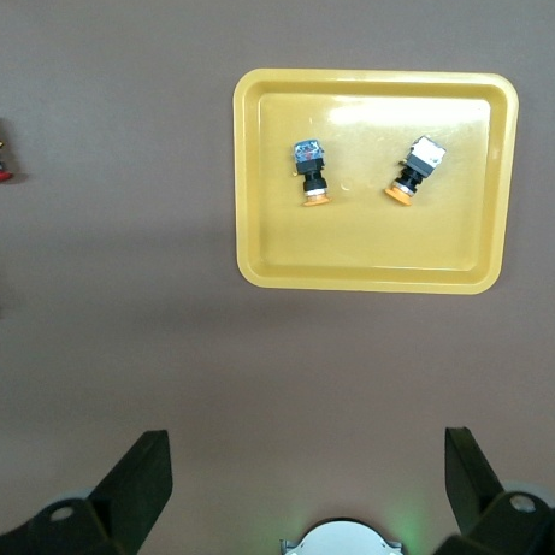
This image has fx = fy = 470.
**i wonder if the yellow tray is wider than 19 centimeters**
Yes.

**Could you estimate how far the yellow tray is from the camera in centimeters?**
61

